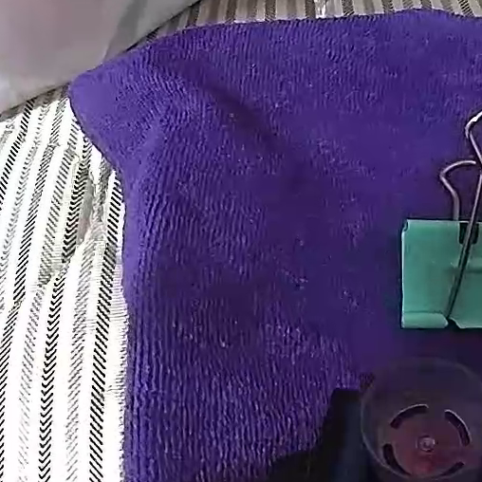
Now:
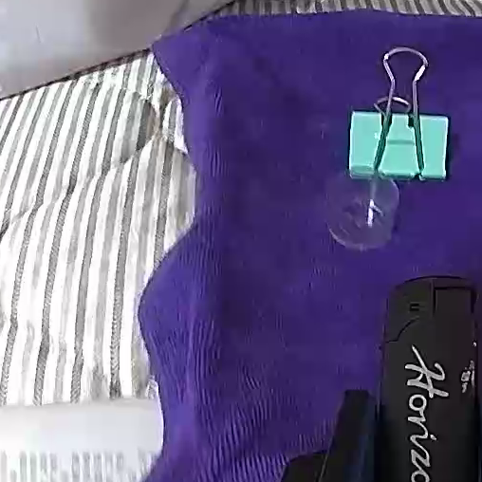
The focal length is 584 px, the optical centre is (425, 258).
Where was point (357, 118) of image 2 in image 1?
[415, 229]
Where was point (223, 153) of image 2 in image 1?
[166, 341]
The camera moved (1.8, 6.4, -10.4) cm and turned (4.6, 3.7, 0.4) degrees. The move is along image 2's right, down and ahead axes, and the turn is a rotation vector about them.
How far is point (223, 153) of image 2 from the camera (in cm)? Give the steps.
Same point in image 1: (166, 341)
Lens distortion: too large to triangulate
Depth ≈ 20.4 cm
